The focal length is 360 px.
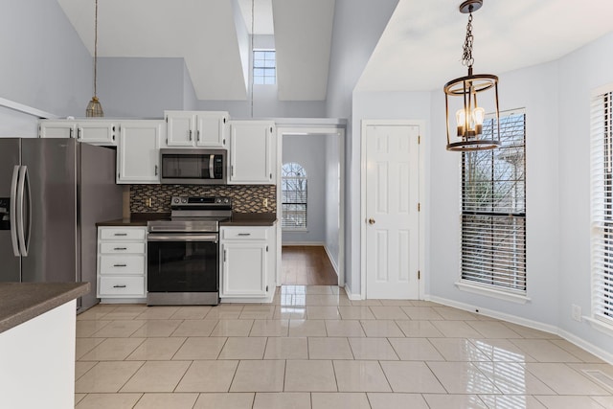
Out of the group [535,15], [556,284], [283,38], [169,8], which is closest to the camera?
[535,15]

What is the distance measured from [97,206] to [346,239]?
2915 millimetres

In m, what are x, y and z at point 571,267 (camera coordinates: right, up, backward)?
(2.24, -0.54, -3.04)

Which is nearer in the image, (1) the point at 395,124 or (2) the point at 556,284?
(2) the point at 556,284

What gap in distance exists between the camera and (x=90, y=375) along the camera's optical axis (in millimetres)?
2373

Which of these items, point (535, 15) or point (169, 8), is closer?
point (535, 15)

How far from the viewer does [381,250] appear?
4.17 m

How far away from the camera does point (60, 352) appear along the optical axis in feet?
3.67

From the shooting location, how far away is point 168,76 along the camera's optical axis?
6.35 meters

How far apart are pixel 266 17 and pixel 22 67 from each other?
499 cm

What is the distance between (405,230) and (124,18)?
208 inches

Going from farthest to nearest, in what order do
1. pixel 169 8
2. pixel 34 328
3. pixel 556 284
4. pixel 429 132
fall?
pixel 169 8 > pixel 429 132 > pixel 556 284 > pixel 34 328

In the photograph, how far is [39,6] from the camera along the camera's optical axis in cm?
478

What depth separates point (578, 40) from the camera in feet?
9.08

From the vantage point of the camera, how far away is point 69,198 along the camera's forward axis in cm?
354

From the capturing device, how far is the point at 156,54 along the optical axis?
20.5 feet

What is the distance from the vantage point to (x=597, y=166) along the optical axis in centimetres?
281

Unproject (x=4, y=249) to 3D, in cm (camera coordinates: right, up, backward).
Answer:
(-281, -42, -334)

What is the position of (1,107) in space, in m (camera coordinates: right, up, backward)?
(-3.14, 0.99, -3.70)

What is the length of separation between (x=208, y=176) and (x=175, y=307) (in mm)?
1491

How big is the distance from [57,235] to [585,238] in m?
4.71

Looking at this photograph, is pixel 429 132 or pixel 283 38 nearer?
pixel 429 132

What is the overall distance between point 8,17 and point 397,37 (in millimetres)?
4545
